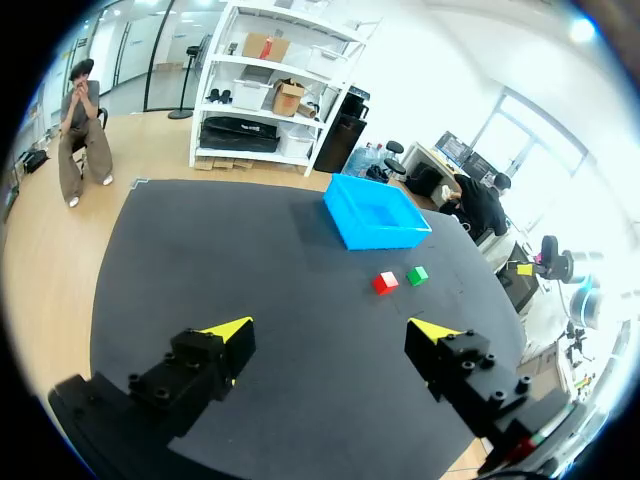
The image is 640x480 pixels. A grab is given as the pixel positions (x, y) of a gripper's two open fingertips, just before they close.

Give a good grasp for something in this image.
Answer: [[403, 266], [425, 291]]

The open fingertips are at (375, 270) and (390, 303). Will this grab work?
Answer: Yes

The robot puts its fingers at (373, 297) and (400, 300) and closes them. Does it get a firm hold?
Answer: No

